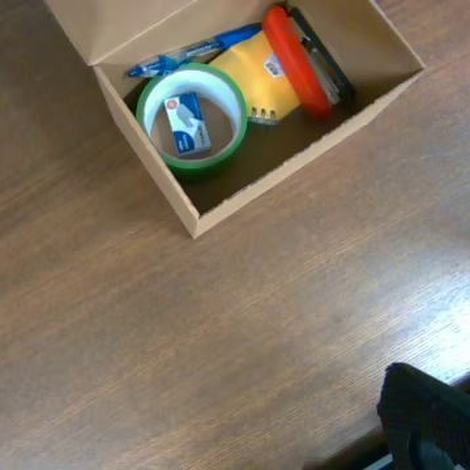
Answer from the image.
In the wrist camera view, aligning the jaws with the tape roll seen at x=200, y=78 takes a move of 1.7 centimeters right and 3.4 centimeters up.
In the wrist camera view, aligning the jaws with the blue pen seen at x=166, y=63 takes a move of 1.1 centimeters left and 4.7 centimeters up.
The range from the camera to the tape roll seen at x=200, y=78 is 35.7 centimeters.
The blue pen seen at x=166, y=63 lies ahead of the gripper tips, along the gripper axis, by 29.1 centimeters.
